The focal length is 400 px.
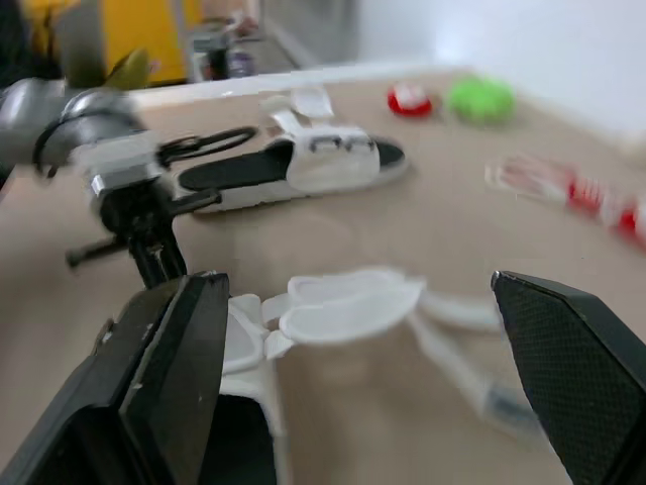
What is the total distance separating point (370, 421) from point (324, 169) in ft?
0.867

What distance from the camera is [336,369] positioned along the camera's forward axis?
10.37 inches

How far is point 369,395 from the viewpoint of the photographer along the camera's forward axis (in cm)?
24.9

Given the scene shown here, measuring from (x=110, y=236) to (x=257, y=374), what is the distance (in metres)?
0.250

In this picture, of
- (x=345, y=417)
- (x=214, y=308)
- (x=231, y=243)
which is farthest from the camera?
(x=231, y=243)

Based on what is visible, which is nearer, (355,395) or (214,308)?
(214,308)

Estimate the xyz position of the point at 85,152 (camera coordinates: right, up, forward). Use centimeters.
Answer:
(-15.2, 6.0, 25.1)

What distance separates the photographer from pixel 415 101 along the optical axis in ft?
1.883

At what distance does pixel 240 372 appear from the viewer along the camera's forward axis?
0.644 feet

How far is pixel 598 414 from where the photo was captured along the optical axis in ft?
0.212

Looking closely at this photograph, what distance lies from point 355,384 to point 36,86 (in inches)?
13.62

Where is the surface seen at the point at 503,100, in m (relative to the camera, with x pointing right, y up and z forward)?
(0.250, 0.202, 0.545)

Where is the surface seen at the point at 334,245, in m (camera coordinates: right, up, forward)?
(0.010, 0.001, 0.376)

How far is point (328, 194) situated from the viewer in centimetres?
44.7

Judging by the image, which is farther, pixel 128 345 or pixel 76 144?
pixel 76 144

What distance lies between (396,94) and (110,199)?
0.443 meters

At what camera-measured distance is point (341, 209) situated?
423 millimetres

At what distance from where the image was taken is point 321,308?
223 millimetres

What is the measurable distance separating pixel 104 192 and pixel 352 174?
0.820 feet

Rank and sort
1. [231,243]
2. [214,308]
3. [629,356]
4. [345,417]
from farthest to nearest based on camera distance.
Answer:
[231,243] > [345,417] > [214,308] > [629,356]

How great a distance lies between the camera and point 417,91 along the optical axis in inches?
23.11

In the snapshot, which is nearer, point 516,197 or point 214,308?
point 214,308
